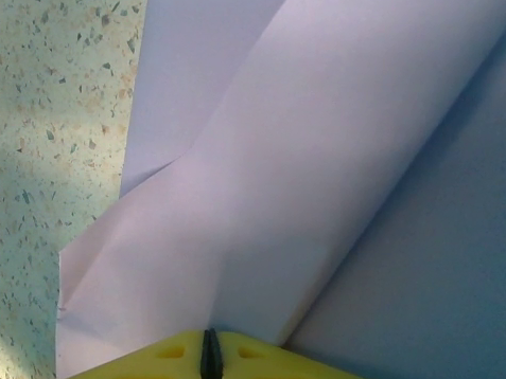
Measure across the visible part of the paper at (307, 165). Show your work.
Real span ≈ 3.6 cm
Edge pixels: (224, 93), (369, 219)
Span in pixels = √((369 − 224)² + (219 − 93)²) = 192 px
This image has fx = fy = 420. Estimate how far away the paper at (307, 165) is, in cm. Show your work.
Depth = focal length × real span ÷ span in pixels = 420 × 3.6 ÷ 192 = 7.9 cm
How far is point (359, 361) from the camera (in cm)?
7.4
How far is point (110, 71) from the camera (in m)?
0.108
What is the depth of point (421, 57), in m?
0.062
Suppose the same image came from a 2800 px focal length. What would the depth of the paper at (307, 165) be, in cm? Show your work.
Depth = focal length × real span ÷ span in pixels = 2800 × 3.6 ÷ 192 = 52.5 cm
